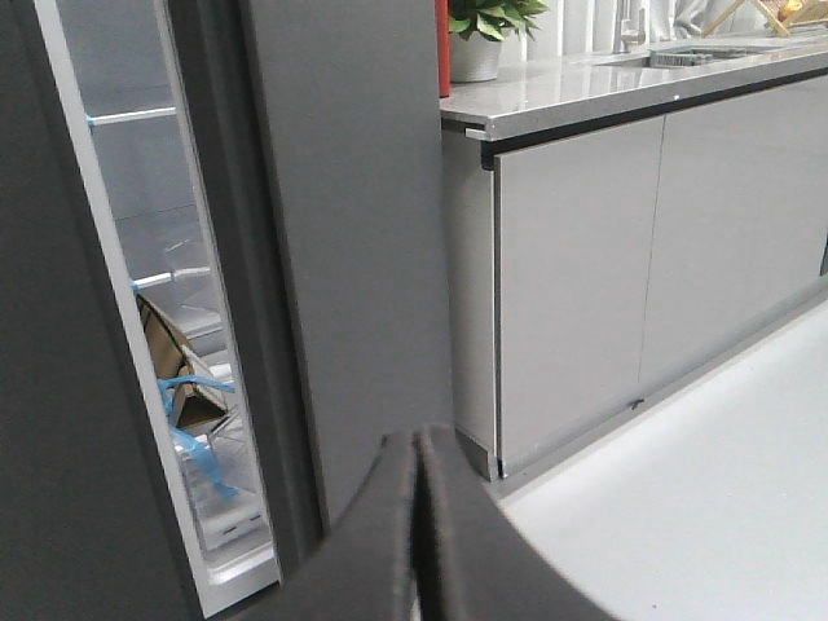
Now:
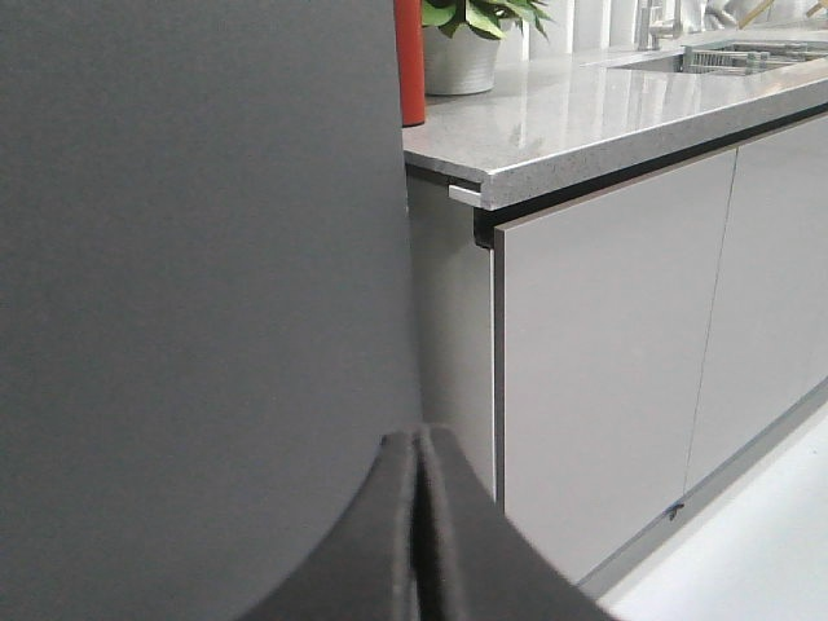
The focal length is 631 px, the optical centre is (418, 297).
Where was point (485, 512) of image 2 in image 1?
on the gripper
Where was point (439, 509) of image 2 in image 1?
on the gripper
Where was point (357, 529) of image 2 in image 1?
on the gripper
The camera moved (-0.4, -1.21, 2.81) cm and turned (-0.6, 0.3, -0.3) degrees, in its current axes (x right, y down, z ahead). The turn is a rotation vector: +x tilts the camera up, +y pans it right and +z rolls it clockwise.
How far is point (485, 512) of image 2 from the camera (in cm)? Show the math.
In image 1: it moves with the camera, so can't triangulate
Estimated depth ≈ 8.4 cm
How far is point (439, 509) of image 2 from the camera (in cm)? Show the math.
In image 1: it moves with the camera, so can't triangulate
Estimated depth ≈ 8.6 cm
